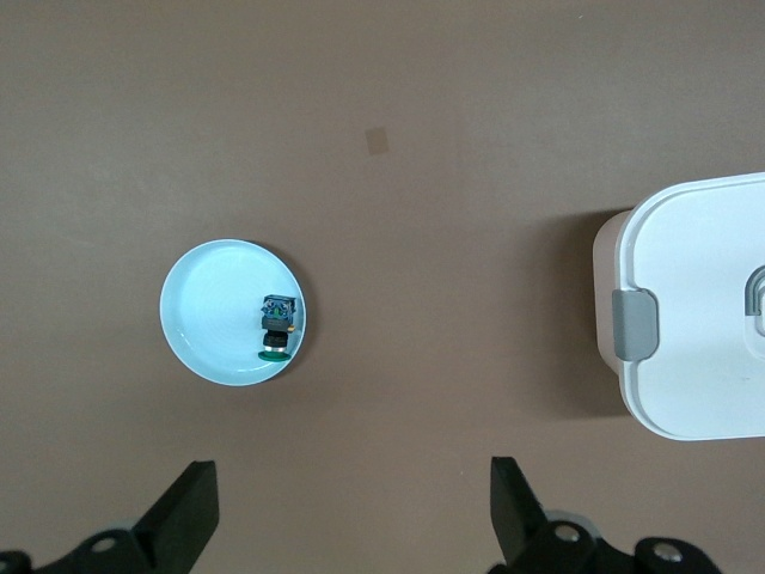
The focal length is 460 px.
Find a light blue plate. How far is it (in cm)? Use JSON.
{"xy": [216, 287], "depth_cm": 58.3}
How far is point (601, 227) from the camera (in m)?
0.52
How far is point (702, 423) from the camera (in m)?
0.41
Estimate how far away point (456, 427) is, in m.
0.59
